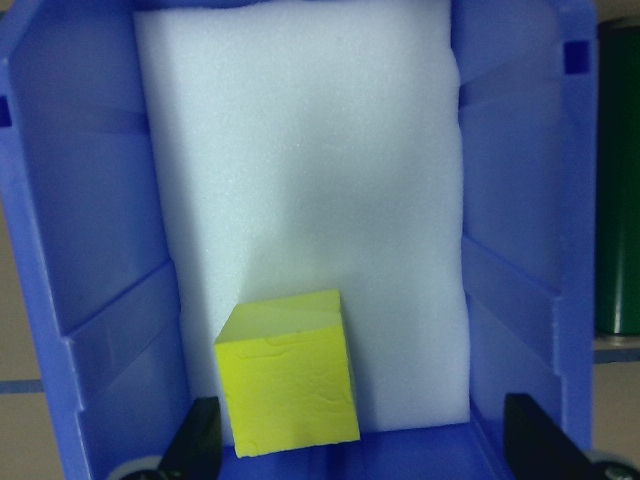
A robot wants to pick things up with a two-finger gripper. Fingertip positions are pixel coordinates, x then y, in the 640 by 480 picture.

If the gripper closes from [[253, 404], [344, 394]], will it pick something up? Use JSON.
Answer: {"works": false, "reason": "too_narrow"}

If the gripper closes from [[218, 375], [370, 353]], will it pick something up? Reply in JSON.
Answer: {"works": true}

